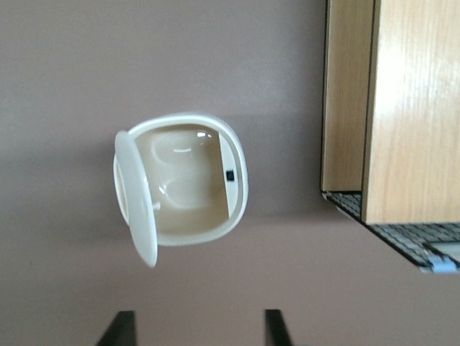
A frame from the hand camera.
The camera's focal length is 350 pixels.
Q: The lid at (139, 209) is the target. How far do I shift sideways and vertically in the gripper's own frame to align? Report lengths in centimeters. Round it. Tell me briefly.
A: It's 6 centimeters left and 2 centimeters up.
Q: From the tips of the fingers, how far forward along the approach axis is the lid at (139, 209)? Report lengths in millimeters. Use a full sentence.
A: The along-axis distance from the fingertips to the lid at (139, 209) works out to 152 millimeters.
